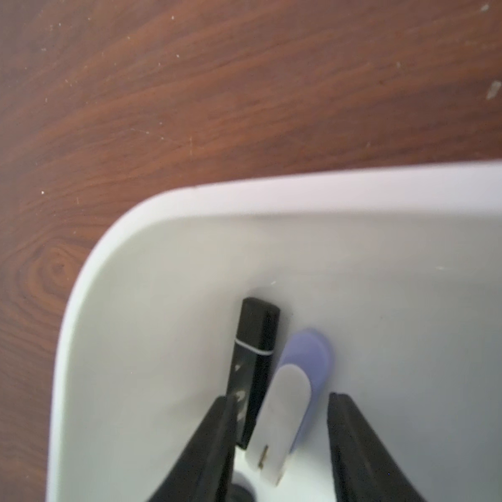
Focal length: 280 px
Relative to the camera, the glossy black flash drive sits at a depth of 12 centimetres.
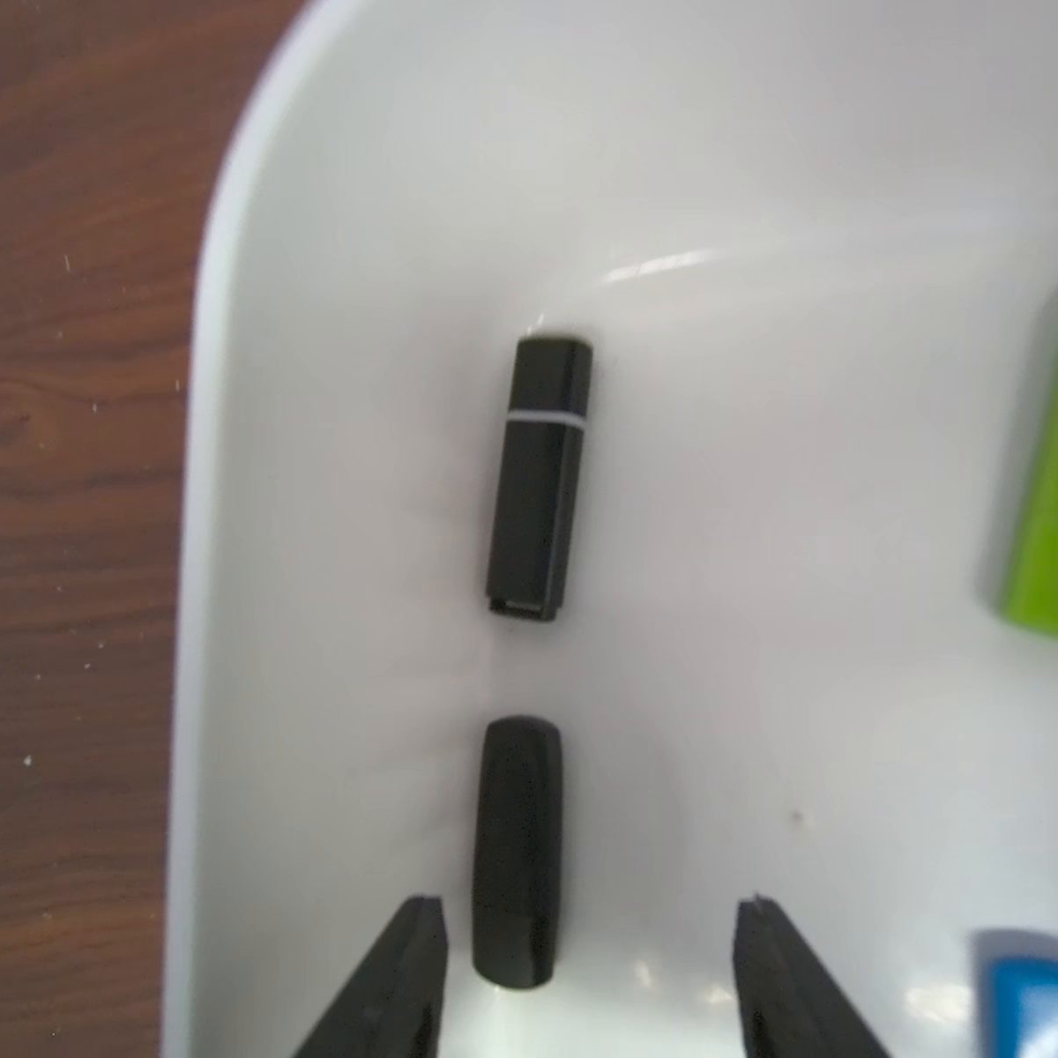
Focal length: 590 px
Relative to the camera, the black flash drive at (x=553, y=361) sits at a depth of 13 centimetres.
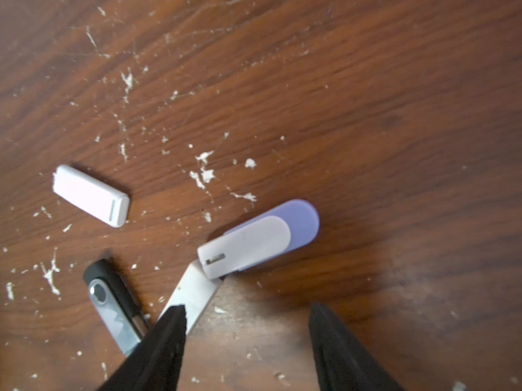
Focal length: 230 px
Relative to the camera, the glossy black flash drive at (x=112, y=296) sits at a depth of 14 centimetres.
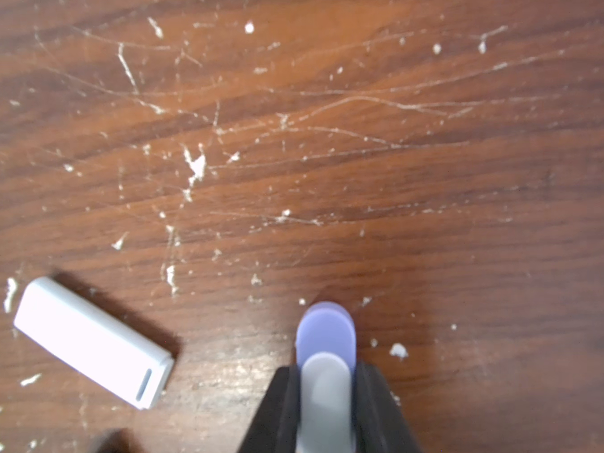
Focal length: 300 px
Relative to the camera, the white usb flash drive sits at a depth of 11 centimetres.
